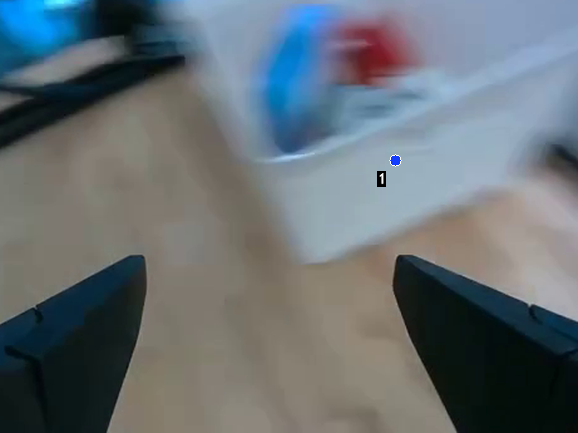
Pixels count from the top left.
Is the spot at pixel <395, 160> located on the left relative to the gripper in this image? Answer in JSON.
{"value": false}
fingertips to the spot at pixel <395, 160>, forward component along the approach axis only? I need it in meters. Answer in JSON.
{"value_m": 0.206}
